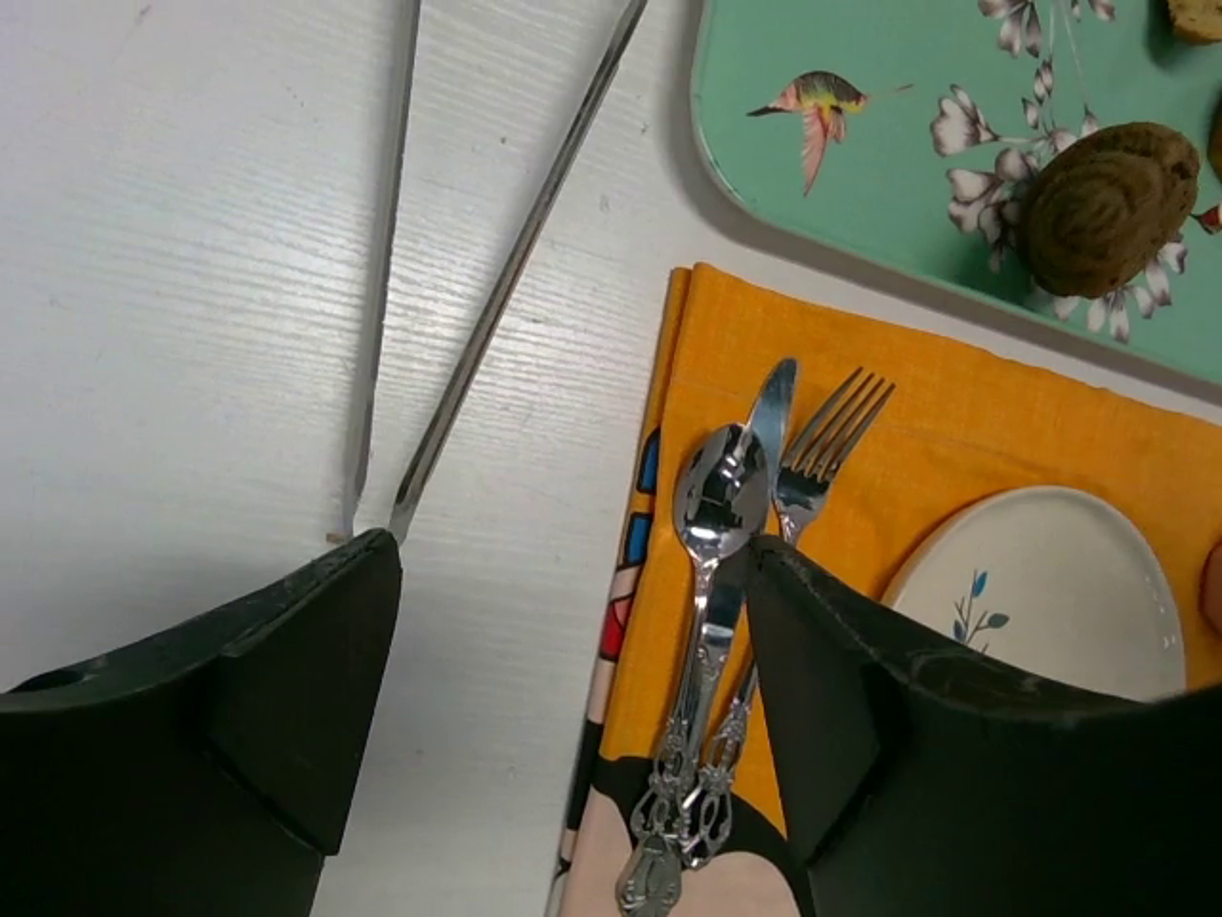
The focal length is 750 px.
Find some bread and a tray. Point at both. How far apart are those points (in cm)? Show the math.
Bread: at (1110, 201), depth ≈ 29.5 cm
Tray: at (898, 157), depth ≈ 32.0 cm
Gap in the image plane ≈ 8.0 cm
Depth gap = 32.0 - 29.5 = 2.5 cm
Distance = sqrt(gap in the image plane^2 + depth gap^2) = sqrt(8.0^2 + 2.5^2) = 8.4 cm
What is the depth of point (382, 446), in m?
0.25
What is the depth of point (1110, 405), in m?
0.36
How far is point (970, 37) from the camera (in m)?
0.33
